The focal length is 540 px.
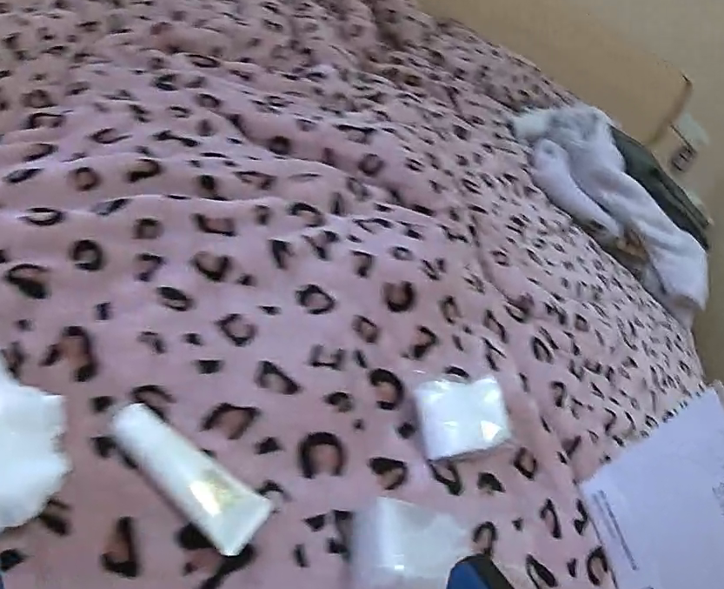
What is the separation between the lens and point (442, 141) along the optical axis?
0.82m

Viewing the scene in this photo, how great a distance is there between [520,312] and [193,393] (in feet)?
1.33

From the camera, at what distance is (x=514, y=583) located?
0.37 meters

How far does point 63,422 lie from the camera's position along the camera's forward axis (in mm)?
280

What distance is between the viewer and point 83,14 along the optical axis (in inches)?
23.51

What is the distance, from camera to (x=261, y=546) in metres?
0.29

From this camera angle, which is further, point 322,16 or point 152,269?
point 322,16

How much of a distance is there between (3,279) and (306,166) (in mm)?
347

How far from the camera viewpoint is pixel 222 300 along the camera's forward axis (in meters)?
0.41

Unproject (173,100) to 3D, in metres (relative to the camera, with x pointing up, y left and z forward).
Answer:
(0.234, 0.202, 0.569)

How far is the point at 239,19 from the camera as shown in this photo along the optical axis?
2.453ft

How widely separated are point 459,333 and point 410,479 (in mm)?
182

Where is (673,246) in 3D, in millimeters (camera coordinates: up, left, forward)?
(134, -667, 1001)

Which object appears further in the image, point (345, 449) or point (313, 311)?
point (313, 311)

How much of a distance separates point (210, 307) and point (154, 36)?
48.1 centimetres

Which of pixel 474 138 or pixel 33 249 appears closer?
pixel 33 249

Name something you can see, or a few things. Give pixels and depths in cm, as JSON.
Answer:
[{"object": "bedspread", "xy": [154, 217], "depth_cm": 42.1}]

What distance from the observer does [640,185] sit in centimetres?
97.1
